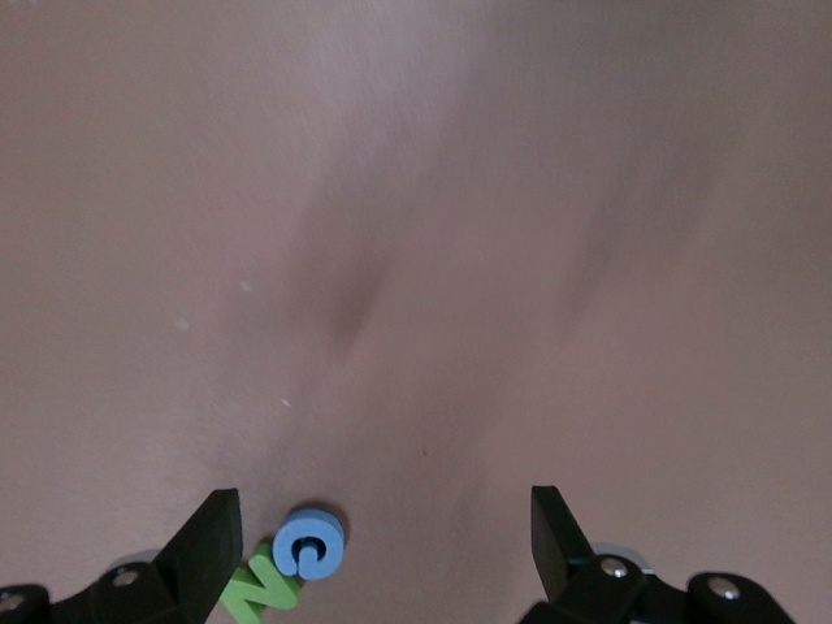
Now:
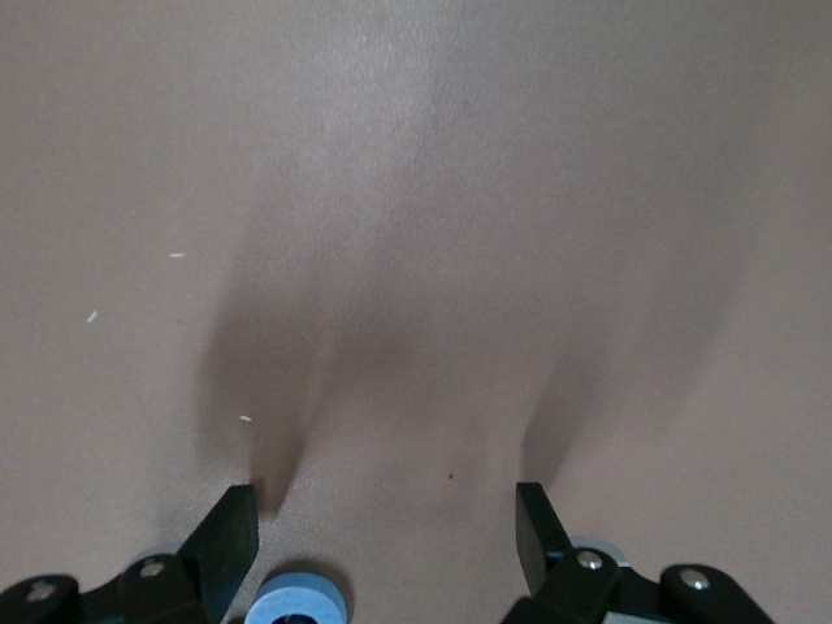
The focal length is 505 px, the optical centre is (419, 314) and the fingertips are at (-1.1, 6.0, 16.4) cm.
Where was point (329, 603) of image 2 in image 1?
[333, 531]
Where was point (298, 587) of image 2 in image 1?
[312, 519]
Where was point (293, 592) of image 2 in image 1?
[309, 522]
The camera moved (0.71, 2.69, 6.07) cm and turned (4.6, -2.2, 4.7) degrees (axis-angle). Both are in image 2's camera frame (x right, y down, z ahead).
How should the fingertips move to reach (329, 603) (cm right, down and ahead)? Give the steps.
Match in image 1: (333, 531)
Lens distortion: small
Corrected for the turn = (333, 531) rotated by (-4.6, 2.2, -4.7) degrees = (370, 585)
Parallax in x = 370 − 329 = 41 px
Pixels from centre = 370 − 419 = -49 px
Depth = (focal length × move right − pixels from centre × move ahead) / parallax = (505 × 0.71 − (-49) × 6.07) / 41 = (358.55 − (-297.43)) / 41 = 655.98 / 41 = 16.0 cm
Right of the camera ≈ -2.9 cm
Down from the camera ≈ 9.3 cm
Offset = (right, down, depth) − fingertips = (-2.9, 9.3, 16.0) − (-1.1, 6.0, 16.4) = (-1.8, 3.3, -0.4) cm
Between the fingers? no
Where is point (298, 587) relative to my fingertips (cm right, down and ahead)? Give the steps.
Match in image 1: (312, 519)
Lens distortion: small
Corrected for the turn = (312, 519) rotated by (-4.6, 2.2, -4.7) degrees = (348, 574)
Parallax in x = 348 − 298 = 50 px
Pixels from centre = 348 − 419 = -71 px
Depth = (focal length × move right − pixels from centre × move ahead) / parallax = (505 × 0.71 − (-71) × 6.07) / 50 = (358.55 − (-430.97)) / 50 = 789.52 / 50 = 15.8 cm
Right of the camera ≈ -3.8 cm
Down from the camera ≈ 8.7 cm
Offset = (right, down, depth) − fingertips = (-3.8, 8.7, 15.8) − (-1.1, 6.0, 16.4) = (-2.7, 2.7, -0.6) cm
Between the fingers? no
